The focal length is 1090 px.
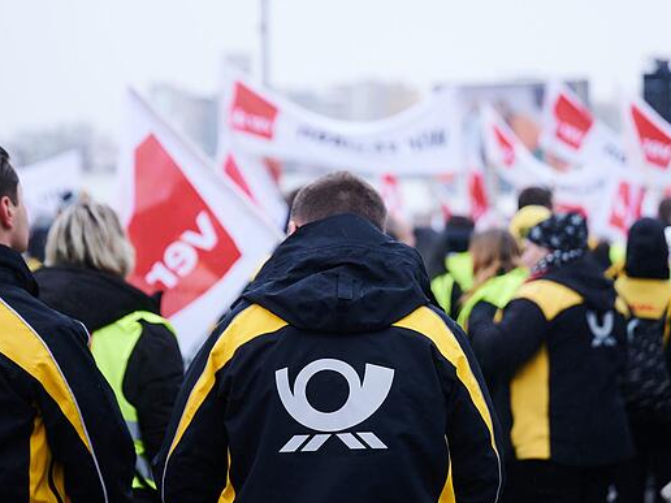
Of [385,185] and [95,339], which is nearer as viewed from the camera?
[95,339]

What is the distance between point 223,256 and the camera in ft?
17.5

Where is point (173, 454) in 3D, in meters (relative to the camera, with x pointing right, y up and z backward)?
(-0.45, -0.57, -3.04)

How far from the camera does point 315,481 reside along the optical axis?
283 centimetres

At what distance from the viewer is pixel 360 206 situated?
312 cm

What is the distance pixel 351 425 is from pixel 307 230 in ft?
1.86

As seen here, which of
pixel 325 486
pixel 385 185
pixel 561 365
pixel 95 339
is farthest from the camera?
pixel 385 185

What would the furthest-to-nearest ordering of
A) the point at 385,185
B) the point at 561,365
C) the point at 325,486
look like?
the point at 385,185 > the point at 561,365 > the point at 325,486

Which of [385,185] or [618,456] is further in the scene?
[385,185]

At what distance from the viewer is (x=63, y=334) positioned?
322 cm

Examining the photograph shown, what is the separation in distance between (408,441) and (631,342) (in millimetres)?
3589

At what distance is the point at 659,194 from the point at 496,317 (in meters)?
14.2

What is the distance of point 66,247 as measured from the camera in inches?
172

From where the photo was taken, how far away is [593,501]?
17.7 ft

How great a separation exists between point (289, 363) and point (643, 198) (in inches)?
494

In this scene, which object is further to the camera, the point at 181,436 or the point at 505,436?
the point at 505,436

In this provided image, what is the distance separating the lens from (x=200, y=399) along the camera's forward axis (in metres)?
3.00

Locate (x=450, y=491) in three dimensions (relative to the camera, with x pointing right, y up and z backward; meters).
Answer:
(0.32, -0.67, -3.03)

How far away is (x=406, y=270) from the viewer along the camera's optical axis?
299 centimetres

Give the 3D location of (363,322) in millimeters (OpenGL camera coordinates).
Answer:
(73, -186, -2845)

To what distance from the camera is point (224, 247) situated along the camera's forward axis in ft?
17.5

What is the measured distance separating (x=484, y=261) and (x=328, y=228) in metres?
3.52

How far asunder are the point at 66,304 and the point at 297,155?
207 inches
